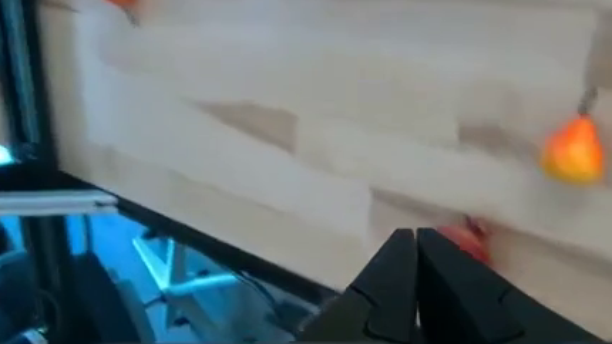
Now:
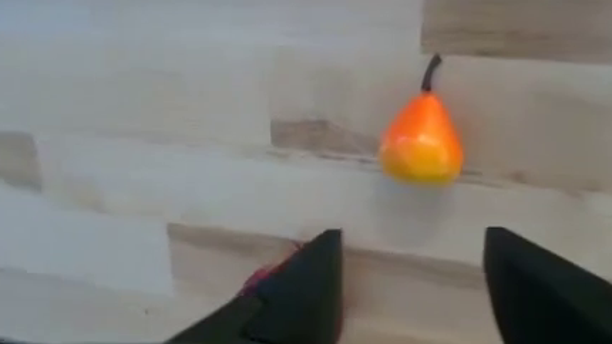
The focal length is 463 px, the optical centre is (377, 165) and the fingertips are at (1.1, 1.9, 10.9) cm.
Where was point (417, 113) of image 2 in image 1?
[573, 130]
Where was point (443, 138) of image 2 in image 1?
[591, 152]
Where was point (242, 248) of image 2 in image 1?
[422, 212]
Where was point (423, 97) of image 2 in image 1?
[579, 119]
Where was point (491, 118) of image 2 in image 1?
out of view
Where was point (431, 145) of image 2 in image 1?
[582, 156]
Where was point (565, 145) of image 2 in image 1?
out of view
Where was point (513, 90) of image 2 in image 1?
out of view
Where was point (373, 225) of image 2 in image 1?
[524, 210]
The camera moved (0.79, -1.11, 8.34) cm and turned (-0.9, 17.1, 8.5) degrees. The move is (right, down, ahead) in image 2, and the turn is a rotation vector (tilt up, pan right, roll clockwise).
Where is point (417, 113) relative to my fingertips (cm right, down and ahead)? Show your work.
In image 1: (573, 130)
Lens distortion: small
With the camera's turn undone = (573, 130) rotated by (0.9, -17.1, -8.5) degrees = (418, 109)
Shift in y = 109 − 113 = -4 px, too small to triangulate
Estimated depth ≈ 17.1 cm
Right of the camera = (x − centre x) × depth / focal length = (417 − 377) × 17.1 / 463 = 1.5 cm
Down from the camera = (y − centre y) × depth / focal length = (113 − 165) × 17.1 / 463 = -1.9 cm
Offset = (right, down, depth) − fingertips = (1.5, -1.9, 17.1) − (1.1, 1.9, 10.9) = (0.4, -3.8, 6.2) cm
If I closed now, would that point be between the fingertips? no
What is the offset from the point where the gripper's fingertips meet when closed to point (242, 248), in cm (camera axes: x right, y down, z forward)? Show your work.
In image 1: (422, 212)
Lens distortion: small
With the camera's turn undone = (422, 212) rotated by (0.9, -17.1, -8.5) degrees = (289, 208)
Shift in x = 289 − 242 = 47 px
Pixels from centre = 289 − 377 = -88 px
Depth = (focal length × move right − pixels from centre × move ahead) / shift = (463 × 0.79 − (-88) × 8.34) / 47 = (365.77 − (-733.92)) / 47 = 1099.69 / 47 = 23.4 cm
Right of the camera = (x − centre x) × depth / focal length = (242 − 377) × 23.4 / 463 = -6.8 cm
Down from the camera = (y − centre y) × depth / focal length = (248 − 165) × 23.4 / 463 = 4.2 cm
Offset = (right, down, depth) − fingertips = (-6.8, 4.2, 23.4) − (1.1, 1.9, 10.9) = (-7.9, 2.3, 12.5) cm
If I closed now, would that point be between the fingertips? no
